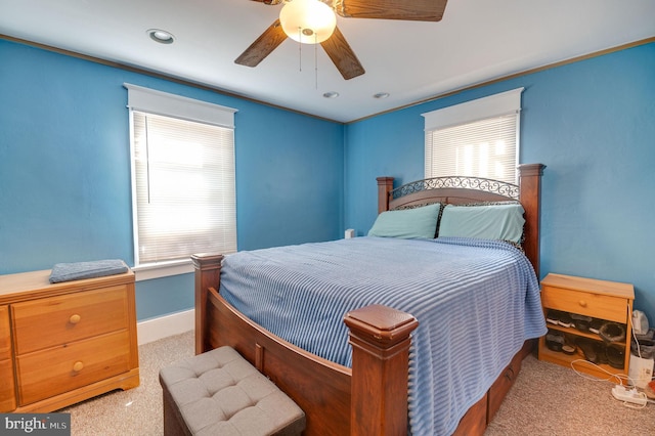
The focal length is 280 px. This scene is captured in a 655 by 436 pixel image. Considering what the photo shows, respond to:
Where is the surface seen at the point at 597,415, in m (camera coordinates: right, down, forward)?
(1.58, 1.15, 1.66)

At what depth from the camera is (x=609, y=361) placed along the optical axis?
2.02 meters

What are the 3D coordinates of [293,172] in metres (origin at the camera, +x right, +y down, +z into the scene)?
(-0.45, -0.60, 3.73)

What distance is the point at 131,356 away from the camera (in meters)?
1.95

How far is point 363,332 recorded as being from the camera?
0.77 meters

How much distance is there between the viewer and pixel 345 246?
2434 millimetres

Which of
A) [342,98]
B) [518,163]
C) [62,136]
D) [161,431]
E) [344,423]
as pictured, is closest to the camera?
[344,423]

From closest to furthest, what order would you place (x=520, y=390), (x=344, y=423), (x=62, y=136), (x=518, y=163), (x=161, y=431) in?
(x=344, y=423) < (x=161, y=431) < (x=520, y=390) < (x=62, y=136) < (x=518, y=163)

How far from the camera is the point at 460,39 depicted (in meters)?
2.08

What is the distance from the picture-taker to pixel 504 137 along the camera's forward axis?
2768mm

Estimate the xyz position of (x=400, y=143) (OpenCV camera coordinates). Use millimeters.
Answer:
(943, -956, 3643)

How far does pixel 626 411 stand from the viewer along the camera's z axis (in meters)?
1.68

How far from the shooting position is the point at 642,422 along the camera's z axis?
1.60m

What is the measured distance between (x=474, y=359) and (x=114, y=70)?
335cm

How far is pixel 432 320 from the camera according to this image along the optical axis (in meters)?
1.03

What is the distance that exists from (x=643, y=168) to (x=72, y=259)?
4493 millimetres

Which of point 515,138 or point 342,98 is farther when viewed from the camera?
point 342,98

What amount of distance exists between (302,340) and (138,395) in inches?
57.0

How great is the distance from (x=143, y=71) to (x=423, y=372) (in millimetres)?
3151

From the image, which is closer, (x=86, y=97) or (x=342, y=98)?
(x=86, y=97)

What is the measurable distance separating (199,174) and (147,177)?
461 millimetres

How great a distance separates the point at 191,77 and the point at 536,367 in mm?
3877

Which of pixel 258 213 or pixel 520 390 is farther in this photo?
pixel 258 213
